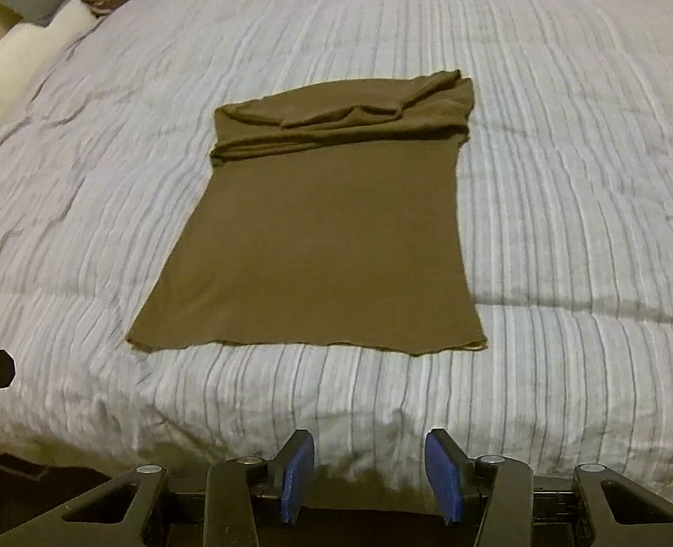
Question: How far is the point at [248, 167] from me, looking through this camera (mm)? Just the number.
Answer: 634

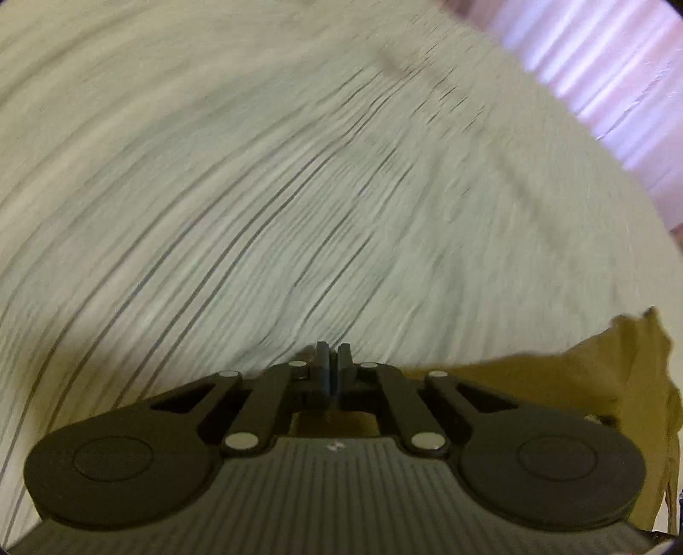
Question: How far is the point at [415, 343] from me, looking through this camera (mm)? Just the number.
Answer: 170

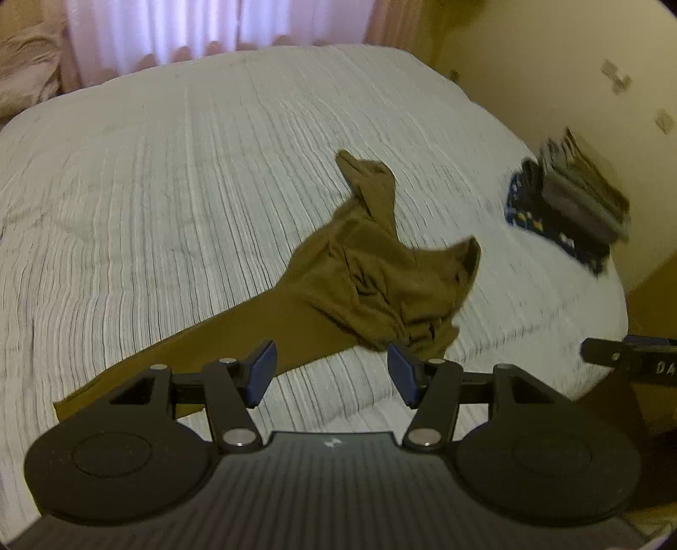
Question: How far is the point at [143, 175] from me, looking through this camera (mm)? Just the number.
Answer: 549

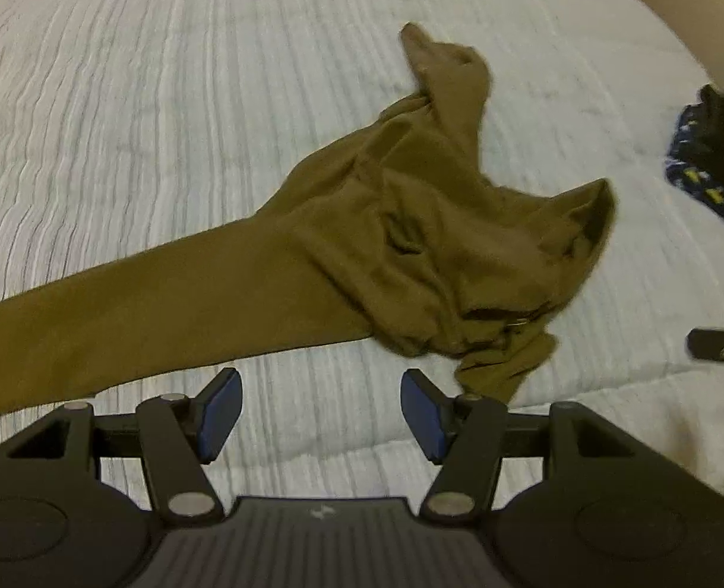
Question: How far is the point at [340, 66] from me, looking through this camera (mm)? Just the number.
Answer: 470

